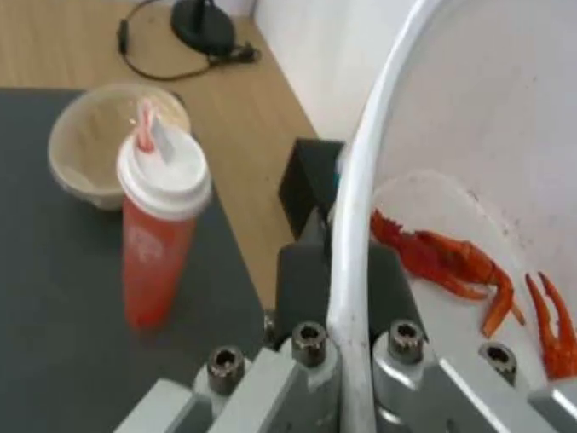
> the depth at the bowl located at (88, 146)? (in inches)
23.1 inches
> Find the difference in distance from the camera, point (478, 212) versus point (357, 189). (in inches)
4.1 inches
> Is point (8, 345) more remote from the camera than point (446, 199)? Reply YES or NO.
YES
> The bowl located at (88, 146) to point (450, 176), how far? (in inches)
20.7 inches
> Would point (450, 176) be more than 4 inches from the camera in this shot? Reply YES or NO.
YES
